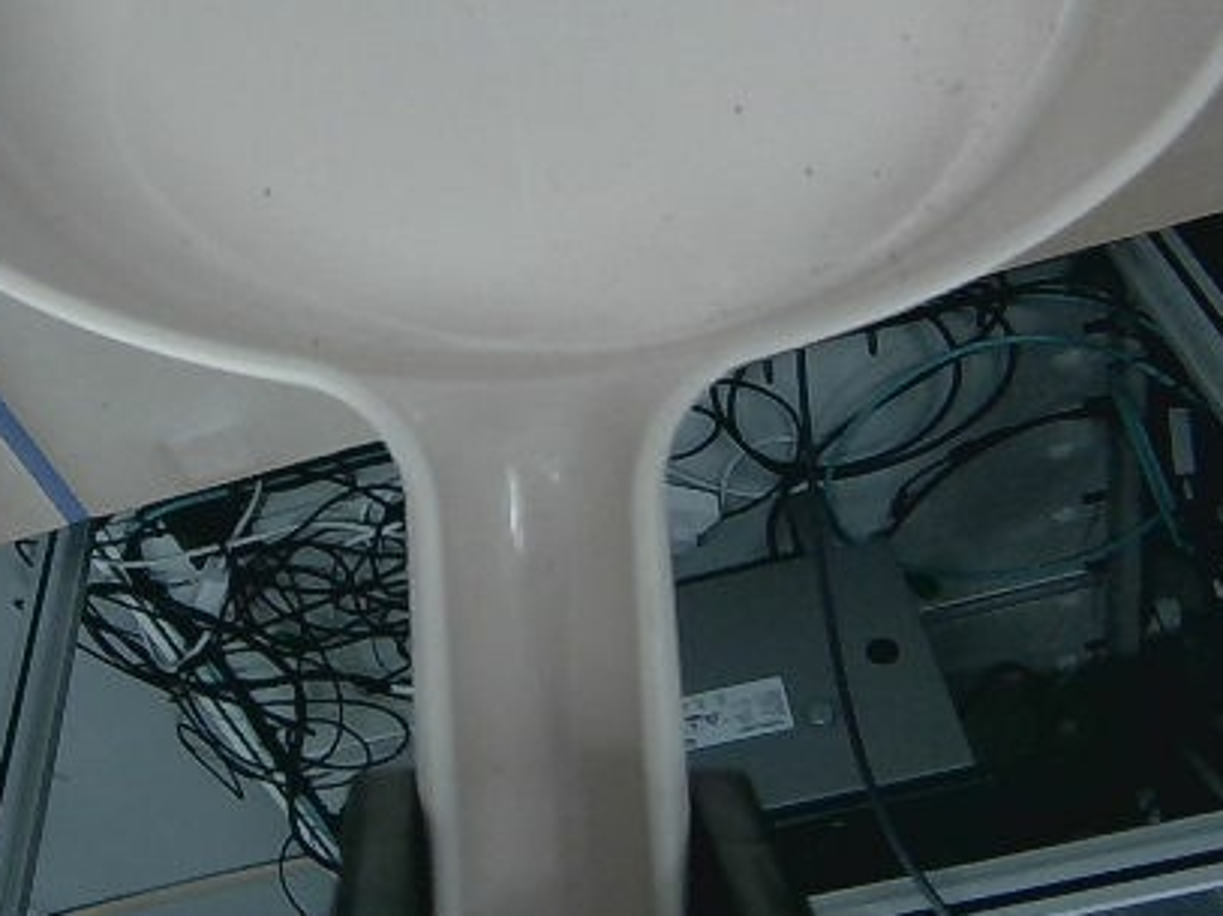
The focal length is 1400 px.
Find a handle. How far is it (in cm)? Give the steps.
Position in the image: (542, 578)
Edge pixels: (417, 728), (678, 721)
Span in the image = sqrt((678 - 417)**2 + (728 - 721)**2) = 261 px
Physical span ~ 2.8 cm
Depth = focal length * physical span / span in the image = 1400 * 2.8 / 261 = 15.0 cm
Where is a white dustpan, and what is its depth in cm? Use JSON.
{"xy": [482, 37], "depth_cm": 23.9}
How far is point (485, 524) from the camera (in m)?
0.16
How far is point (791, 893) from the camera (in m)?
0.13
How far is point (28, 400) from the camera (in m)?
0.59
